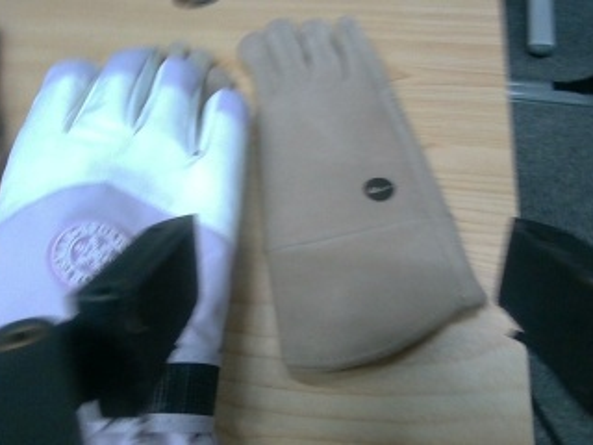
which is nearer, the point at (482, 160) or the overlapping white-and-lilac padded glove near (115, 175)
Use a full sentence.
Out of the point at (482, 160) and the overlapping white-and-lilac padded glove near (115, 175), closest to the camera is the overlapping white-and-lilac padded glove near (115, 175).

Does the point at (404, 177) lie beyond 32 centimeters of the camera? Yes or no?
No.

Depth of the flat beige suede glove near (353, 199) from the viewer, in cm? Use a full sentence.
In camera coordinates, the flat beige suede glove near (353, 199) has a depth of 19.8 centimeters.

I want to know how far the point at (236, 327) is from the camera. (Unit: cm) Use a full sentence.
The point at (236, 327) has a depth from the camera of 17.4 centimeters.

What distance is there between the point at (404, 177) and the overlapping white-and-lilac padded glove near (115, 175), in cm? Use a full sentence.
Between the point at (404, 177) and the overlapping white-and-lilac padded glove near (115, 175), the distance is 13.5 centimeters.

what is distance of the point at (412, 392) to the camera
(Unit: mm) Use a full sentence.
From where the picture was taken, the point at (412, 392) is about 152 millimeters away.

